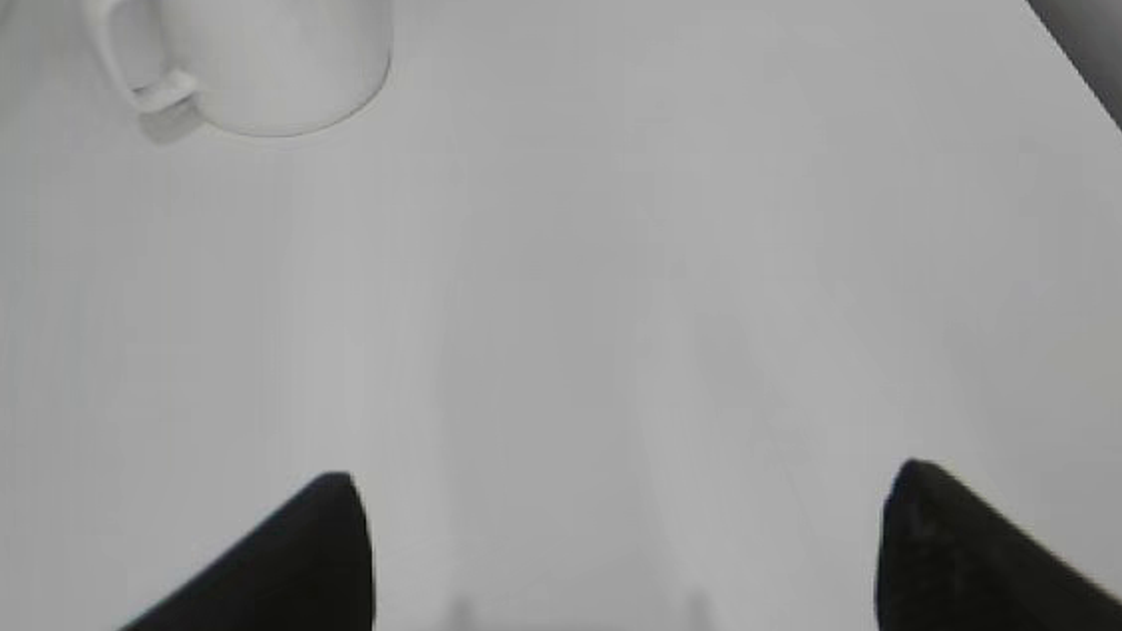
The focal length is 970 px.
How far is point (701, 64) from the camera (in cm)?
42.2
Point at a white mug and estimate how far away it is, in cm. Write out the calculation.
Location: (247, 6)
Edges: (86, 17), (390, 17)
Apparent size = 390 - 86 = 304 px
True size ≈ 11.5 cm
Depth = focal length × true size / apparent size = 970 × 11.5 / 304 = 36.7 cm
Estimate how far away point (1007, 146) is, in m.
0.389
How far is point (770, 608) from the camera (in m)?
0.281
